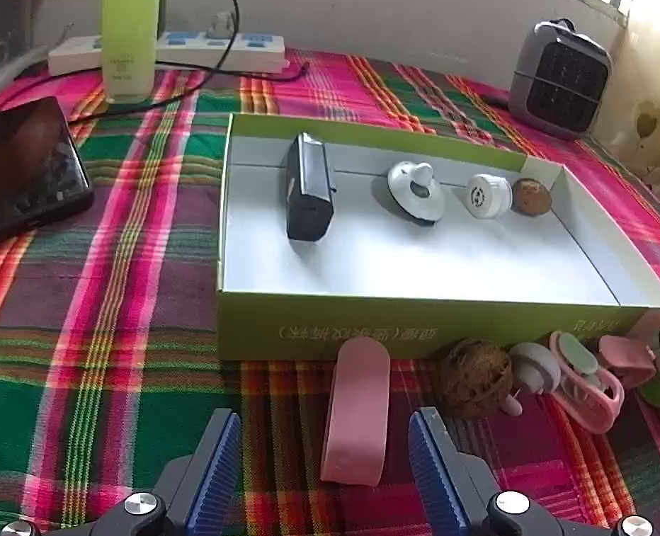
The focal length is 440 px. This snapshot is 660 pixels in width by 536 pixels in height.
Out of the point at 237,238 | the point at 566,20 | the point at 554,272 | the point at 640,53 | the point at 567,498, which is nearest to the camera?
the point at 567,498

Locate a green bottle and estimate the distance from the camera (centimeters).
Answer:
(129, 18), 27.2 centimeters

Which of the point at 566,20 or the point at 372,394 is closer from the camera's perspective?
the point at 372,394

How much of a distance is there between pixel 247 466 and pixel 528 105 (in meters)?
0.480

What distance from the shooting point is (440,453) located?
0.290 feet

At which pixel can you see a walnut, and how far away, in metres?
(474, 378), 0.144 metres

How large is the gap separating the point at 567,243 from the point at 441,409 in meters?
0.183

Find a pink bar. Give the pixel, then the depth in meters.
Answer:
(356, 411), 0.127 meters

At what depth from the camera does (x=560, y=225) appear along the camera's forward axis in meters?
0.289

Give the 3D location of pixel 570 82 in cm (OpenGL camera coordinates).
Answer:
(27.7, 22.1, -41.9)

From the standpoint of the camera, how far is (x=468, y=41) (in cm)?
60.7

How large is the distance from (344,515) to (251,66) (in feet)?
1.341

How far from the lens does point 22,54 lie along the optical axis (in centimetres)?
43.2

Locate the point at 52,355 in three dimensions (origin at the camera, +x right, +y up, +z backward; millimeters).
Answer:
(-108, -32, -143)

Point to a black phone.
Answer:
(27, 166)

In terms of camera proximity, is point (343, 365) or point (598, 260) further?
point (598, 260)

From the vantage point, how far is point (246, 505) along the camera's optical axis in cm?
11.9

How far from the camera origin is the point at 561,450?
0.152 meters

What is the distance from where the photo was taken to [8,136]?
0.233 metres

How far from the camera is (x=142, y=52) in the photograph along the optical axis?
295 mm

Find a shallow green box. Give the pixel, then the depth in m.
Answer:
[430, 322], 0.155 m

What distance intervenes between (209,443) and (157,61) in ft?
1.308
